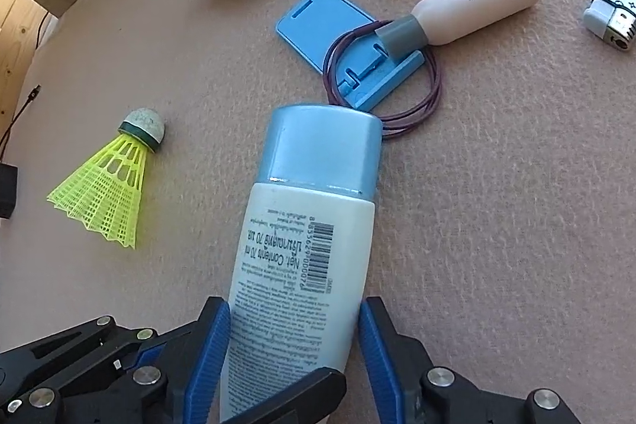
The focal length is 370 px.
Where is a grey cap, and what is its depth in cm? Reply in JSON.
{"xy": [403, 35], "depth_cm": 12.4}
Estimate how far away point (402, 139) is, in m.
0.14
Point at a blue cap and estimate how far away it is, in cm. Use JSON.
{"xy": [315, 147], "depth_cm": 11.7}
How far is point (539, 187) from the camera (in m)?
0.10
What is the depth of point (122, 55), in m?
0.28
